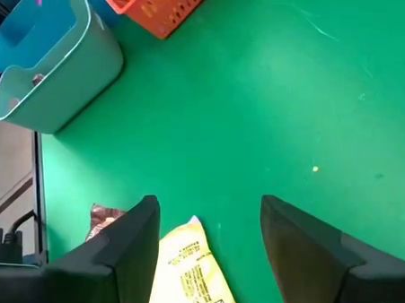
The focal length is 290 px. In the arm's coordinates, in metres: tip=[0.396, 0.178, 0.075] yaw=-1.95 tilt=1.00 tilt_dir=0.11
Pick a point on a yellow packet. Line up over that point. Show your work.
Yellow packet: at (186, 278)
Spot straight below the gripper: (280, 241)
Gap right in the image ≈ -0.059 m
Gap up in the image ≈ -0.017 m
Image right, in the arm's axes = (cos(yaw), sin(yaw)) = (cos(-1.95), sin(-1.95)) = (-0.370, -0.929)
Image up, in the arm's axes = (-sin(yaw), cos(yaw)) = (0.929, -0.370)
Move = gap right · image right + gap up · image up = -0.059 · (-0.370, -0.929) + (-0.017) · (0.929, -0.370) = (0.006, 0.061) m
Goal = tip + move = (0.396, 0.178) + (0.006, 0.061) = (0.402, 0.239) m
Distance to move = √(0.006² + 0.061²) = 0.061 m
Already lined up (within 0.02 m)? 0.061 ≥ 0.02, so no
